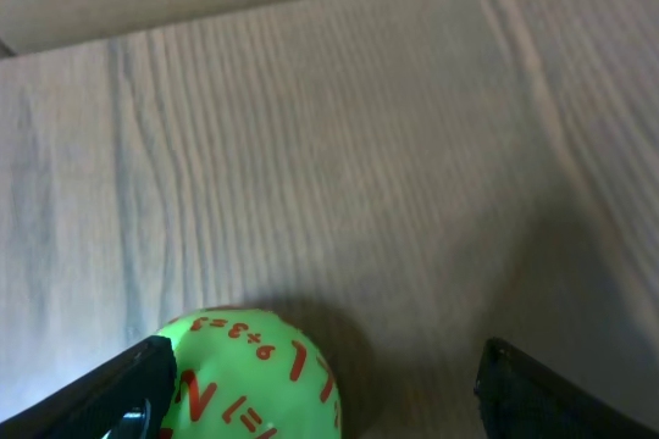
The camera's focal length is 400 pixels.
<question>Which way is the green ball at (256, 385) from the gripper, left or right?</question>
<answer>In the photo, the green ball at (256, 385) is found to the left of the gripper.</answer>
